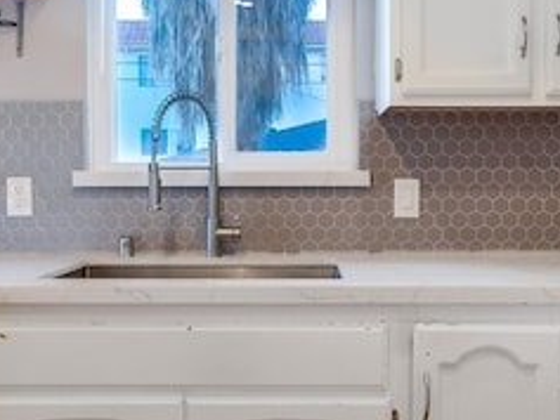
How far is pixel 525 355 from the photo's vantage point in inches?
57.7

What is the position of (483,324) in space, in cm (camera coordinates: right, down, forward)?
(44, 25, 148)

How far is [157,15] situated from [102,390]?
46.7 inches

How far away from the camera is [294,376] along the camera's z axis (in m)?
1.48

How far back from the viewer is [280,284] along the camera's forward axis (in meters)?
1.47

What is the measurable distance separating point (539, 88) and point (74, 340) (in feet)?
4.19

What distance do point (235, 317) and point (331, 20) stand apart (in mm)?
1065

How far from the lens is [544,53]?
1.72 m

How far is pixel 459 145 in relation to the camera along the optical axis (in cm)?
202

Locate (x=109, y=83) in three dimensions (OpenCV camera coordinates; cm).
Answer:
(-53, -39, 212)

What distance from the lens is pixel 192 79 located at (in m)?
2.13

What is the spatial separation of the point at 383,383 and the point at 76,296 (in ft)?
2.25

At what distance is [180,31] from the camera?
2122 millimetres

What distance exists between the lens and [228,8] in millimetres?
2108

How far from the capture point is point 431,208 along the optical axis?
6.67 feet

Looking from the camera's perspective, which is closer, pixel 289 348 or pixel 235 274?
pixel 289 348

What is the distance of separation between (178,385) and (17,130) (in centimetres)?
103

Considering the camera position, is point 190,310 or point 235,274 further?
point 235,274

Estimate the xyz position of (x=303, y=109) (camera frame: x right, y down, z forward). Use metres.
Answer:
(0.07, -0.31, 2.14)

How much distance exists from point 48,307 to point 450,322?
87 cm
